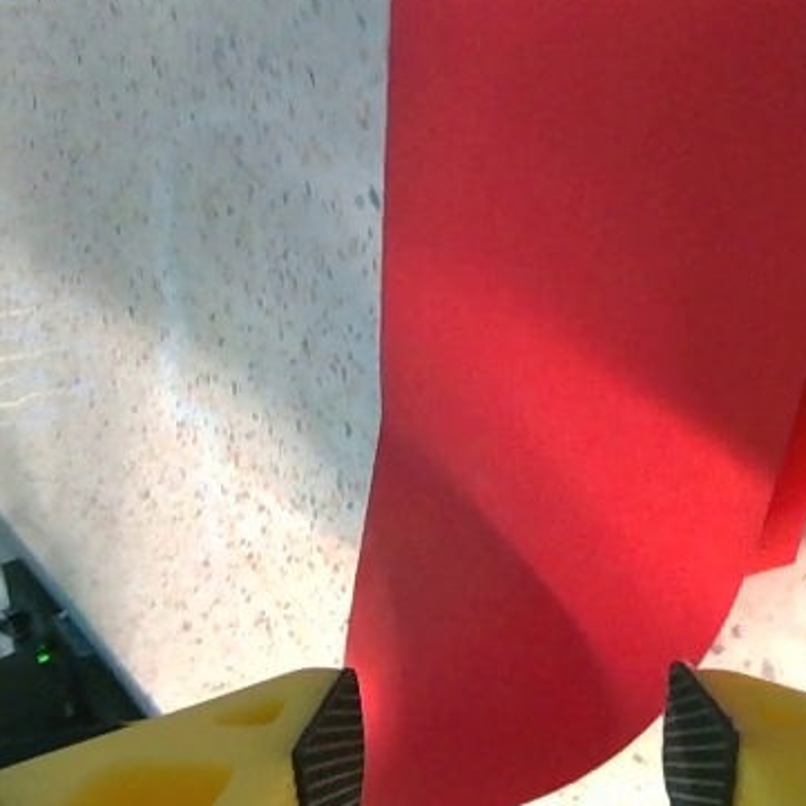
What tool-frame translation puts the tip on the red sheet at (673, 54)? Give it in cm.
2.3 to the right, 6.0 up, 6.4 forward

